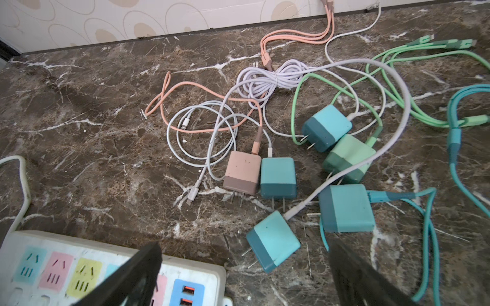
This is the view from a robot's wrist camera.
Prompt: To bring the teal plug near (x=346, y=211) over to the multi-colour power strip, does the robot need to move it down or up in the image?
A: down
B: up
Response: A

Prompt: Down or up in the picture: which way must the multi-colour power strip go to end up at the teal charger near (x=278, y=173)?
A: down
B: up
Response: B

Prompt: quick check: gripper to the left of the teal plug?
A: Yes
B: No
Response: A

Prompt: Toward which side of the image, left or right, must the multi-colour power strip move to be horizontally centred?
A: left
B: right
Response: B

Prompt: In the photo, does the teal charger need to be moved right or left to come in line with the stationary gripper?
A: left
B: right
Response: A

Prompt: In the direction the gripper is pointing, would moving 20 cm leave the fingertips short of the teal charger?
A: Yes
B: No
Response: B

